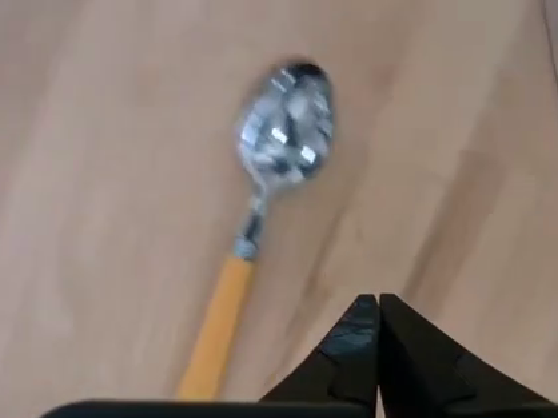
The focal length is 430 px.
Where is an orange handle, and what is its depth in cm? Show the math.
Location: (210, 358)
Endpoints: (202, 326), (232, 336)
Apparent size = √((232 − 202)² + (336 − 326)²) = 32 px
True size ≈ 1.5 cm
Depth = focal length × true size / apparent size = 430 × 1.5 / 32 = 20.2 cm
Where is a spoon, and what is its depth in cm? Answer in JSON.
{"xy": [286, 126], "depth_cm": 20.7}
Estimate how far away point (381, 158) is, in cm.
21.5
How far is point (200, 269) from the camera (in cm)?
20.7
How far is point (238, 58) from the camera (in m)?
0.201
